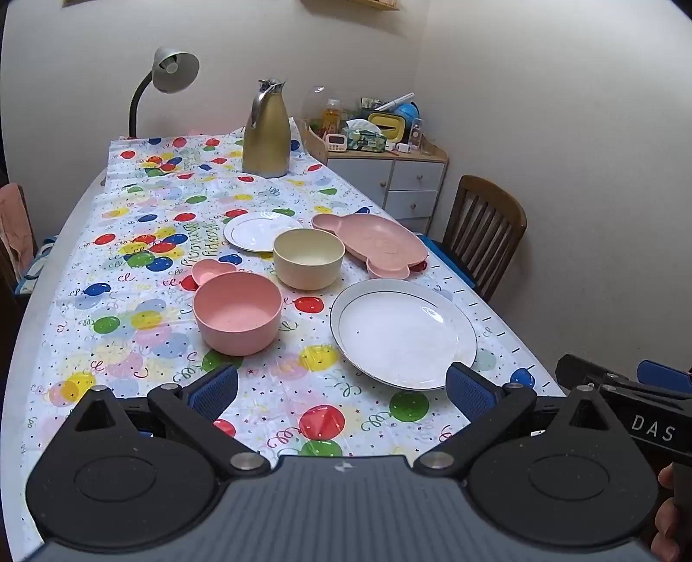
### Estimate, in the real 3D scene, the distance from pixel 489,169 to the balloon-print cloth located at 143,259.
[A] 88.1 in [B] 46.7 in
B

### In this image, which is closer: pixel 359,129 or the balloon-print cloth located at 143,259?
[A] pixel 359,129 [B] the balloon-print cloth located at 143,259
B

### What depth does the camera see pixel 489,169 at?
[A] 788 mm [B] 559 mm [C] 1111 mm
C

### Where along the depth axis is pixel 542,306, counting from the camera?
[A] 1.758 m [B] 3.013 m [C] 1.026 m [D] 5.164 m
C

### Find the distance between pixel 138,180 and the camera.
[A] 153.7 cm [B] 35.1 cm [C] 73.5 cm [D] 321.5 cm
C

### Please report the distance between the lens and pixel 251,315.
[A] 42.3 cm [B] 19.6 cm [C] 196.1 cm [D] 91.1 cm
A

